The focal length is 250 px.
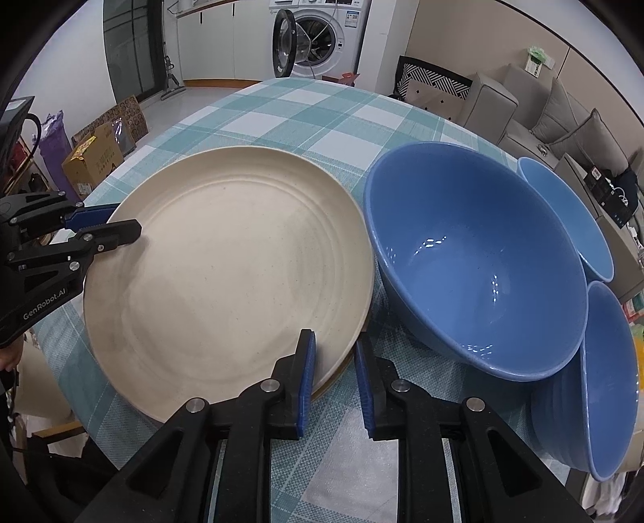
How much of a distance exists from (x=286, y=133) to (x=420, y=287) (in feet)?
0.868

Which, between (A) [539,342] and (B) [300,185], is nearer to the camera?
(A) [539,342]

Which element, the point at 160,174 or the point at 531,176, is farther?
the point at 531,176

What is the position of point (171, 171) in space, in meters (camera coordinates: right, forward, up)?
(-0.132, 0.155, 0.087)

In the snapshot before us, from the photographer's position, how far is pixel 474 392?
152 mm

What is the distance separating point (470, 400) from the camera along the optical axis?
0.063 metres

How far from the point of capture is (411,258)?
0.181 metres

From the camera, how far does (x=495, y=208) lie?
16.8cm

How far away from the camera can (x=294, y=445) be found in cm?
12.5

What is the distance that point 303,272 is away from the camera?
0.509ft

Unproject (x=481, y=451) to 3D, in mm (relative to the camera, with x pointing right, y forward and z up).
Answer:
(38, 44, -45)

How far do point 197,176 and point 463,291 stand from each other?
237 mm

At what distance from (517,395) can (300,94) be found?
55.8 cm

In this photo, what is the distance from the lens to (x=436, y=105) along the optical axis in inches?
54.33

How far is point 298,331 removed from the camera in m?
0.140

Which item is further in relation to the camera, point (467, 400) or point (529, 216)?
point (529, 216)

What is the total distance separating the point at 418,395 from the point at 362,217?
10.7 centimetres
